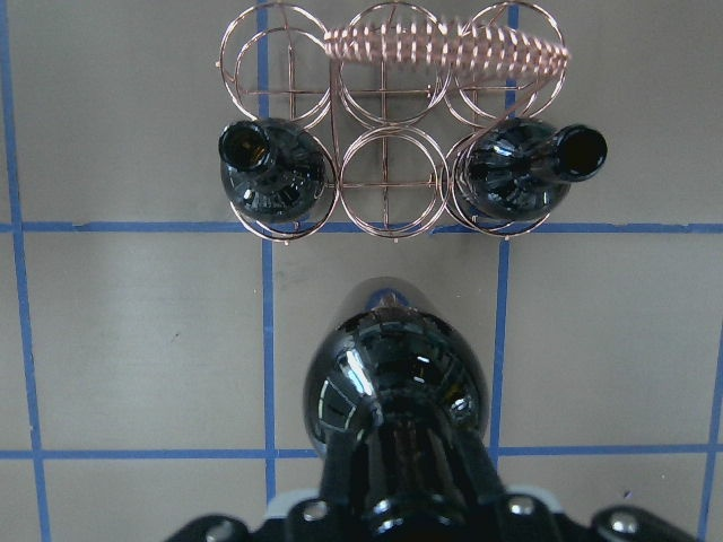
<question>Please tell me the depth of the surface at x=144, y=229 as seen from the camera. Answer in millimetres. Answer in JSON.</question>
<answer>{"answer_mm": 515}</answer>
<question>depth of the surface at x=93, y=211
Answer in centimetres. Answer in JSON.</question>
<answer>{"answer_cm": 51.2}</answer>
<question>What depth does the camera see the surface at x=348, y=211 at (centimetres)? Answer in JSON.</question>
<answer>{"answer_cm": 49.7}</answer>
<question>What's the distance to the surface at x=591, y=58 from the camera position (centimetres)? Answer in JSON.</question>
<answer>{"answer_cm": 50.1}</answer>
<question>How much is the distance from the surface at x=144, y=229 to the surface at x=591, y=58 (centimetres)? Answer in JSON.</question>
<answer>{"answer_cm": 46.6}</answer>
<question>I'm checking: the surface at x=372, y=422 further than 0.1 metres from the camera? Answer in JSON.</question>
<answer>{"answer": true}</answer>
